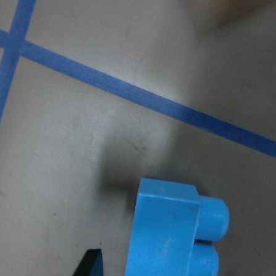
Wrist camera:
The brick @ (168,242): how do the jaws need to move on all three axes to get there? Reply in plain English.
To get to the brick @ (168,242): 1.3 cm to the left, 0.2 cm up and 0.9 cm forward.
